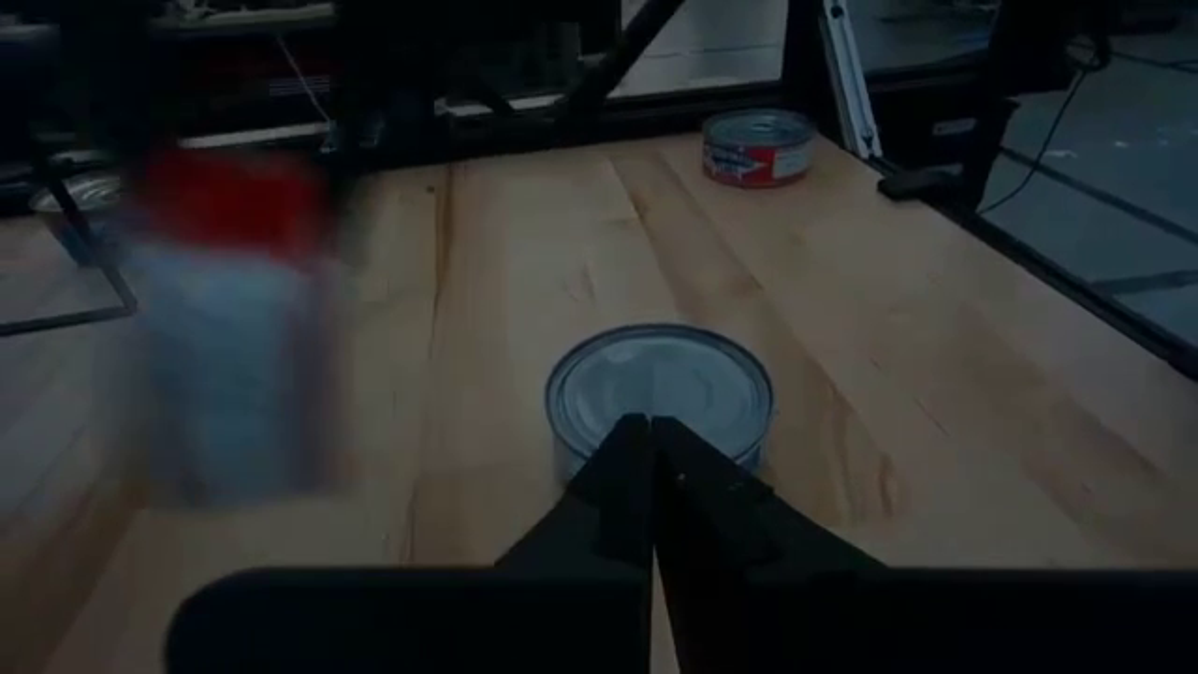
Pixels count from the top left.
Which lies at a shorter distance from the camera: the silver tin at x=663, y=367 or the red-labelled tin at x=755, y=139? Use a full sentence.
Between the red-labelled tin at x=755, y=139 and the silver tin at x=663, y=367, the nearer to the camera turns out to be the silver tin.
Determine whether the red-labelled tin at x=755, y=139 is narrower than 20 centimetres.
yes
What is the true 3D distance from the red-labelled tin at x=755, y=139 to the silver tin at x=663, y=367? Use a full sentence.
Going straight from the red-labelled tin at x=755, y=139 to the silver tin at x=663, y=367 covers 27.8 centimetres.
